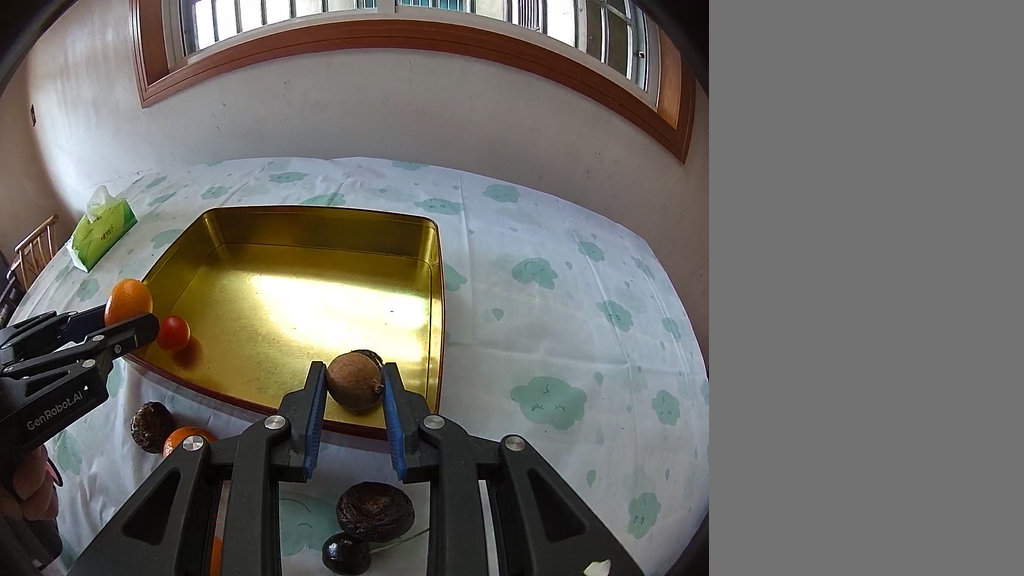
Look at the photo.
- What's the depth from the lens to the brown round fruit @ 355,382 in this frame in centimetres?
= 10.8
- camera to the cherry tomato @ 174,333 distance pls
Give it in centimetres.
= 18.1
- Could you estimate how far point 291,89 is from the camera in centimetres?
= 45.8
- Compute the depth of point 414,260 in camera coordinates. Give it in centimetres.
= 24.8
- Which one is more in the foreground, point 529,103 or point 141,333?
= point 141,333
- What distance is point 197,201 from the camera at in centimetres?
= 37.8
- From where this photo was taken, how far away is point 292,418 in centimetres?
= 8.1
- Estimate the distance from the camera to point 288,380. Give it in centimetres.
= 18.1
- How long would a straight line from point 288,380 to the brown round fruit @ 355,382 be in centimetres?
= 8.9
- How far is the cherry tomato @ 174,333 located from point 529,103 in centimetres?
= 64.7
